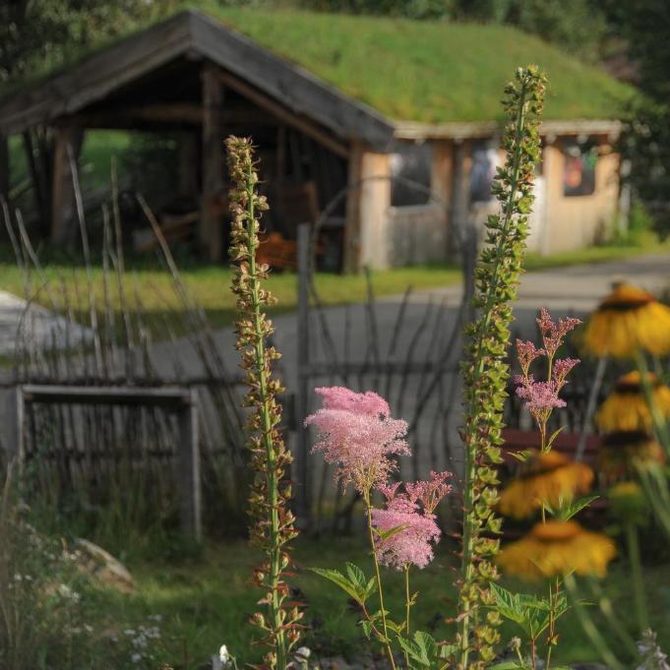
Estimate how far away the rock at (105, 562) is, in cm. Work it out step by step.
Endpoints: (74, 543), (134, 590)
Physical size ≈ 29.9 cm
Size in the image = sqrt((134 - 74)^2 + (590 - 543)^2) = 76 px
Focal length ≈ 1510 px
Distance from the camera = focal length * physical size / size in the image = 1510 * 29.9 / 76 = 594.1 cm
